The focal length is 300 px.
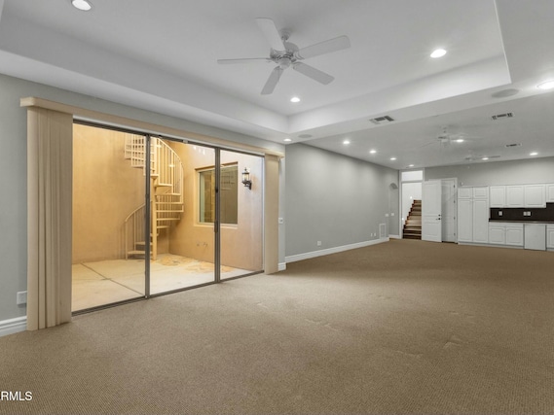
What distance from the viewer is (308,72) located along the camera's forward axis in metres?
3.02

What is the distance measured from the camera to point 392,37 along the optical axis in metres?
3.00

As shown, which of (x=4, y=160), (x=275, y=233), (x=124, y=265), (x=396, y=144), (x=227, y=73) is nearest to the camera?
(x=4, y=160)

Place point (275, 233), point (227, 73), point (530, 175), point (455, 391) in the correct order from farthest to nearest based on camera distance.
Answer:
point (530, 175), point (275, 233), point (227, 73), point (455, 391)

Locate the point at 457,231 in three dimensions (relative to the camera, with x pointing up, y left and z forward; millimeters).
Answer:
(-843, -6222, 10506)

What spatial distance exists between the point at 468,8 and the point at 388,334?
3.06 meters

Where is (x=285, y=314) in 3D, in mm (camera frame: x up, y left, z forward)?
(-1293, -103, 3640)

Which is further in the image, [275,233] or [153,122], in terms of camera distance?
[275,233]

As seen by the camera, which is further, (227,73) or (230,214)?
(230,214)

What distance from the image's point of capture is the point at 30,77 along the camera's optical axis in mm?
3114

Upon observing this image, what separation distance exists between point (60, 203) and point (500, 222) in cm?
1138

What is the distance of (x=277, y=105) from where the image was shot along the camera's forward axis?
4.95 metres

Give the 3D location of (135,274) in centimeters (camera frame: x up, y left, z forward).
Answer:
(-100, 211, 448)

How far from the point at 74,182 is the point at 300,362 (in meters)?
4.27

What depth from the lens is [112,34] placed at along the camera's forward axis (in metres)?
2.93

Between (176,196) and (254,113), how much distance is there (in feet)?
10.2

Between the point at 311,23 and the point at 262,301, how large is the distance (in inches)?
131

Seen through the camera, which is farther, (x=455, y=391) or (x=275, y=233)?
(x=275, y=233)

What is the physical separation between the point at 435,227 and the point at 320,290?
8.05m

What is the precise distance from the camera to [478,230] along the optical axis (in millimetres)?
10018

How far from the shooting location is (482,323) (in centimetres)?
337

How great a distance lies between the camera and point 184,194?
22.6ft

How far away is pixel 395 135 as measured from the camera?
654 cm
